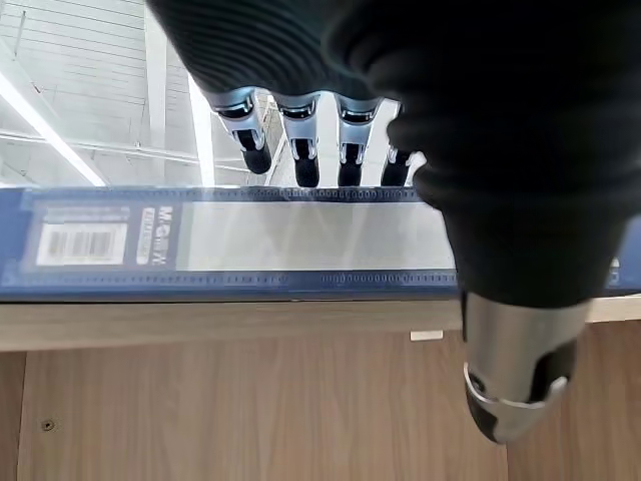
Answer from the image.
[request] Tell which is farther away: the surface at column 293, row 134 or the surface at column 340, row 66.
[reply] surface at column 293, row 134
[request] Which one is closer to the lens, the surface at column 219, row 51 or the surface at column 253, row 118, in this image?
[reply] surface at column 219, row 51
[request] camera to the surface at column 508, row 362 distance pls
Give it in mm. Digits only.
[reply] 79
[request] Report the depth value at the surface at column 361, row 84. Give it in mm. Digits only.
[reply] 83
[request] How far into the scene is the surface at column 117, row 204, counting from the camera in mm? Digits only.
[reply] 125
